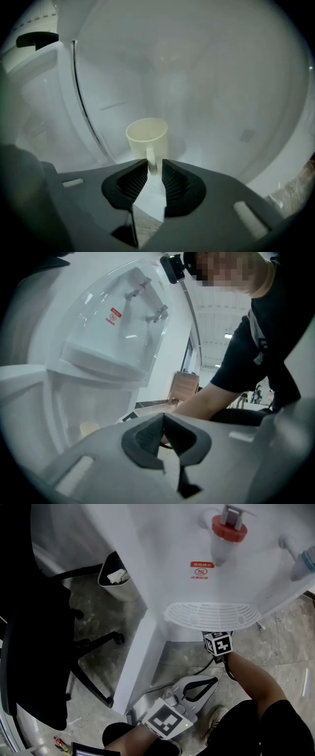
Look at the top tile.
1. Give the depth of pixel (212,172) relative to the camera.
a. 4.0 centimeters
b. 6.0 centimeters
b.
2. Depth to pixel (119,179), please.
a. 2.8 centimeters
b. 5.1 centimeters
b.
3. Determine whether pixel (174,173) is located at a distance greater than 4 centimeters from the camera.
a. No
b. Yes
b.
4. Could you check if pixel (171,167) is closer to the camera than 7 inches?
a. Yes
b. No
a.
